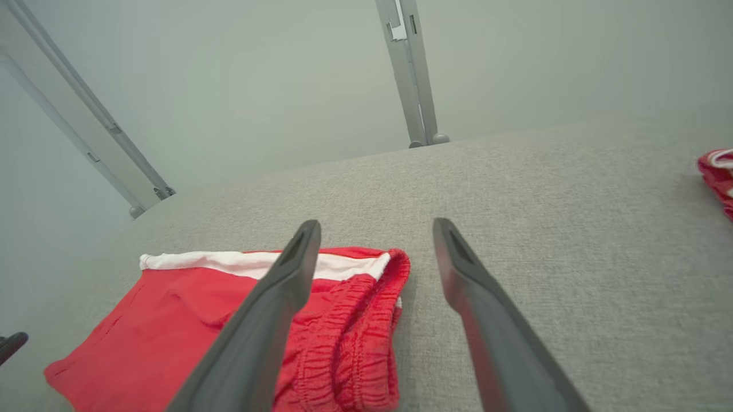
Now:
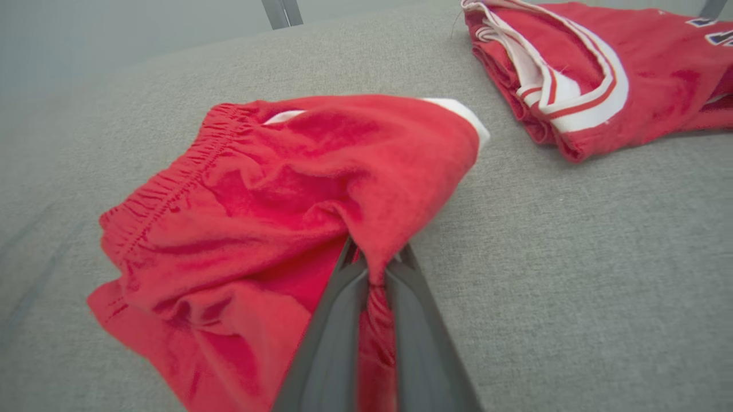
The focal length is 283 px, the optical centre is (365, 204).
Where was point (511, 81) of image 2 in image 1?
out of view
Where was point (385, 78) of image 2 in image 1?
[612, 241]
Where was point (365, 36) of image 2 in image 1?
[556, 173]
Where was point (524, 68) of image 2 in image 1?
out of view
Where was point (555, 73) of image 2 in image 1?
out of view
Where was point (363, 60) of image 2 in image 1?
[569, 209]
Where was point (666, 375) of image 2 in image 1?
out of view
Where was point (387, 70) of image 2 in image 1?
[609, 227]
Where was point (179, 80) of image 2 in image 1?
[356, 206]
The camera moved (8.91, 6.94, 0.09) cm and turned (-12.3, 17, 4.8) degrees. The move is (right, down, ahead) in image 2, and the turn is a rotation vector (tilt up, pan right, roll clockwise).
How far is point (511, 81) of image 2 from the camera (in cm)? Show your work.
In image 1: out of view, so can't triangulate
Estimated depth ≈ 18.1 cm
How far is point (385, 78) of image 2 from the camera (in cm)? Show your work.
In image 1: (612, 241)
Lens distortion: too large to triangulate
Estimated depth ≈ 22.5 cm
